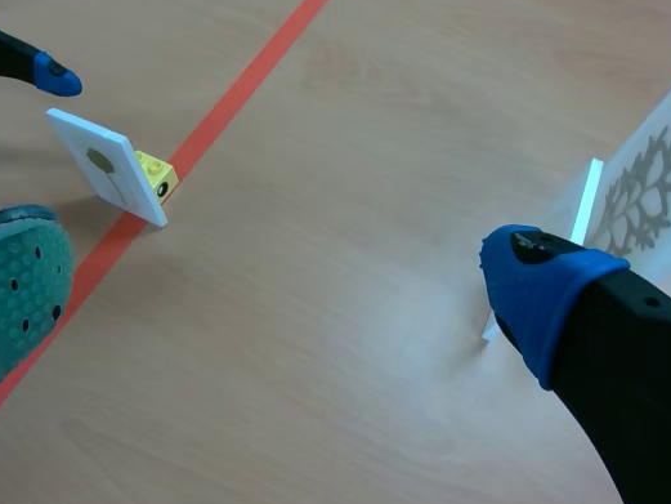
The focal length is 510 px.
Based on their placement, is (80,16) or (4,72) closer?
(4,72)

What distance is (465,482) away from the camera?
0.289 meters

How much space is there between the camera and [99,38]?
1.411 ft

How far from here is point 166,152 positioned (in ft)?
1.243

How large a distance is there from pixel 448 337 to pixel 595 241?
10.6cm

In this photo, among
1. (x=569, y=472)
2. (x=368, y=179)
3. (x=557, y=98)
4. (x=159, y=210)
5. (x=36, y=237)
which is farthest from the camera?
(x=557, y=98)

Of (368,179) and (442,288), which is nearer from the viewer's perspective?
(442,288)

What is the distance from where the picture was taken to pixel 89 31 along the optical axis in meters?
0.434

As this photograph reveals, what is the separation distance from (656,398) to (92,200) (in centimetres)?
36.8

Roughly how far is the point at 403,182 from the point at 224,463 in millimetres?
223

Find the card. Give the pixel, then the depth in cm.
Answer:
[104,164], 31.1 cm

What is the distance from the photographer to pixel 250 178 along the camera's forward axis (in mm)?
371

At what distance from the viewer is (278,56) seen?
0.426 metres

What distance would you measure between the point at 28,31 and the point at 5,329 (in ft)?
1.491

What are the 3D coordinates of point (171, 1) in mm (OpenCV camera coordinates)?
(-152, -232, 453)

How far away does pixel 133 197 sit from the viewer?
33.3 centimetres

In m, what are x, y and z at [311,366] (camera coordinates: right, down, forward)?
(-0.015, 0.070, 0.313)

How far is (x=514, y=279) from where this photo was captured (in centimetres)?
9.9
